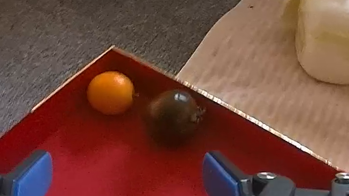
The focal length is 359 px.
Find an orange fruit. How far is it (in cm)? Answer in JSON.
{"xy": [111, 92], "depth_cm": 26.6}
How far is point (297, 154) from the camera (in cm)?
20.7
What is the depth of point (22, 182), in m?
0.100
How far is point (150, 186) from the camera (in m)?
0.236
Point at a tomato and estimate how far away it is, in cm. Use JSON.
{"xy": [172, 116], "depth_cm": 23.8}
